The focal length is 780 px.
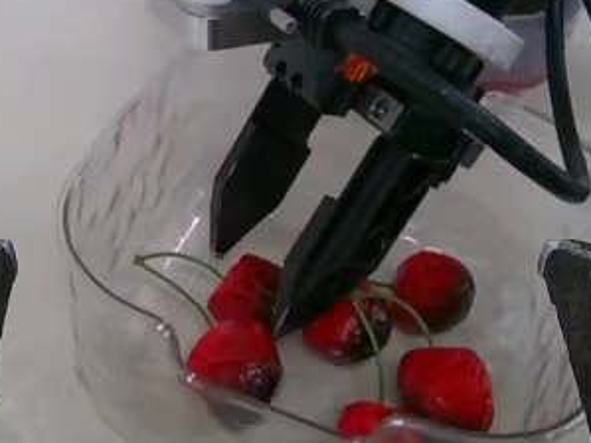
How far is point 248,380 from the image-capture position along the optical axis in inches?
9.51

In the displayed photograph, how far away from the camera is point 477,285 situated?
1.024 feet

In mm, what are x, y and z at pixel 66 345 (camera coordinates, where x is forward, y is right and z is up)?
(256, -77, -42)

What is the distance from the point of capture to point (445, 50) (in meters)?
0.215

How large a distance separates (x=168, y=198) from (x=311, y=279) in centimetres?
9.1

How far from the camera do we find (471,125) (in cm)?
18.5

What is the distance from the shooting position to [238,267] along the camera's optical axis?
0.273 metres

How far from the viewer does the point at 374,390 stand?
0.268m

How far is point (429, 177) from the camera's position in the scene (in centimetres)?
22.8

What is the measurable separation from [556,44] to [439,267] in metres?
0.085

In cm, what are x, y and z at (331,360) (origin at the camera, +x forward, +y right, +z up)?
(27.2, 1.2, -4.8)

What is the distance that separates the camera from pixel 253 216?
0.290 meters

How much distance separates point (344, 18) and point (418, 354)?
0.121 m

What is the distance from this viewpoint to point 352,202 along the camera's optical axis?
0.766 feet

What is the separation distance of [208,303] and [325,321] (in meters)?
0.042

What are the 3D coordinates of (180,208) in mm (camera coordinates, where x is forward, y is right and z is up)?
(311, -46, 5)
